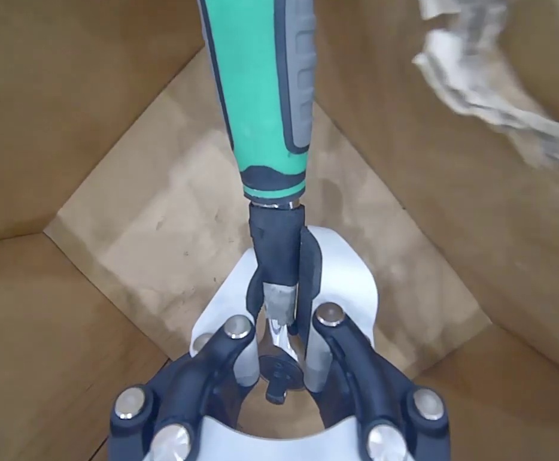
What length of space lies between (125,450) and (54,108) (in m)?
0.153

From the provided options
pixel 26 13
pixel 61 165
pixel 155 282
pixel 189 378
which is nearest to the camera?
pixel 189 378

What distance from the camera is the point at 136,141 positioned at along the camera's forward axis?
0.674 feet

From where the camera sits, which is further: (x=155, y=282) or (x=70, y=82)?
(x=155, y=282)

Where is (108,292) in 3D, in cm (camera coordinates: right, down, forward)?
(-13.7, 5.1, 22.8)

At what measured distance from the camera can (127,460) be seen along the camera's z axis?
0.059m

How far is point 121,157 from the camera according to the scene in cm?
20.8

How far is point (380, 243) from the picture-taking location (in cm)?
20.6

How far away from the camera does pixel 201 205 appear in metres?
0.210

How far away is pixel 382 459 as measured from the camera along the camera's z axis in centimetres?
5.1

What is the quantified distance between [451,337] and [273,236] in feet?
0.634

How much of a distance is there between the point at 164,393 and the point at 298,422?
0.215 metres

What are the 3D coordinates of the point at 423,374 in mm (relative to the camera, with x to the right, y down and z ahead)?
(116, 120, 224)

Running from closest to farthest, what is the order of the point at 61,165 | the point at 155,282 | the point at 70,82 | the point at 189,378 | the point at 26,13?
the point at 189,378, the point at 26,13, the point at 70,82, the point at 61,165, the point at 155,282

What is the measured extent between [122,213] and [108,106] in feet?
0.264

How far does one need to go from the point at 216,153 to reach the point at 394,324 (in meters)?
0.183

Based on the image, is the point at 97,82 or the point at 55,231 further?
the point at 55,231

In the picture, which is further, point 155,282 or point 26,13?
point 155,282

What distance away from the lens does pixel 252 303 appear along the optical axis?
0.103 m

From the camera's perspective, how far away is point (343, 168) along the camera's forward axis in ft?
0.643

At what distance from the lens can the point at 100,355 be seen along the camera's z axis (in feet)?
0.632

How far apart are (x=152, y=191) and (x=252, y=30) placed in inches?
6.54

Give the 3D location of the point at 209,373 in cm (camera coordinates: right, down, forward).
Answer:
(-1.9, 3.8, 7.4)
